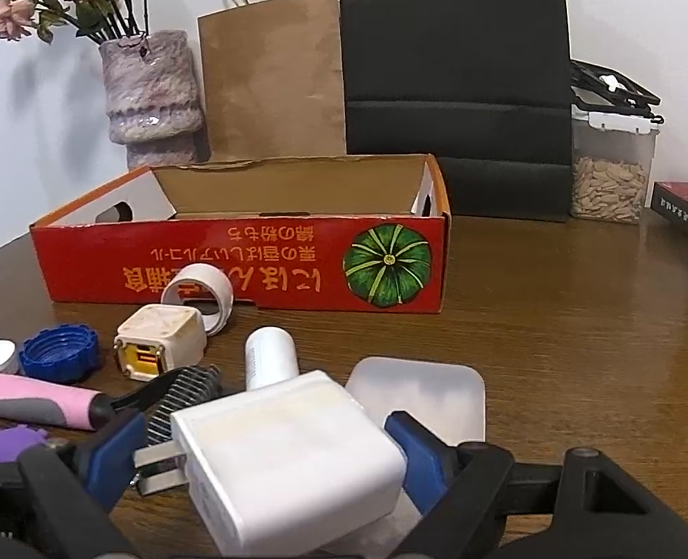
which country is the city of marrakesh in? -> marrakesh is in morocco.
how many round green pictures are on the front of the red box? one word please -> one
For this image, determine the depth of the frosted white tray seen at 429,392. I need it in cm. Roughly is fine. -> 20
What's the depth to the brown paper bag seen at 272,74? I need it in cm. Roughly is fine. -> 60
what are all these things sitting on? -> they're on a brown wooden table.
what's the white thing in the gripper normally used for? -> charging electronic devices
